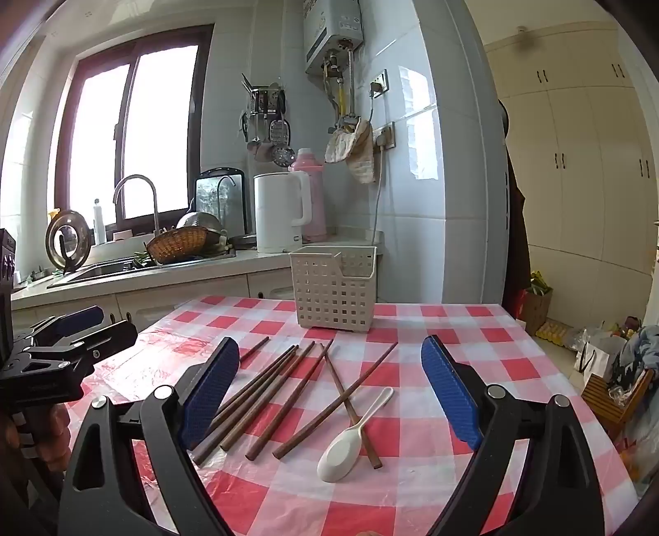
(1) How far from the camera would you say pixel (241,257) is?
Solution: 29 inches
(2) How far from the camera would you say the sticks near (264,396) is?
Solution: 11 inches
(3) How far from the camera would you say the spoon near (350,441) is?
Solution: 8 inches
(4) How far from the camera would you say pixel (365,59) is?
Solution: 28 inches
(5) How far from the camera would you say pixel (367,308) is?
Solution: 17 inches
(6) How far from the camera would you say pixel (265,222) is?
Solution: 30 inches
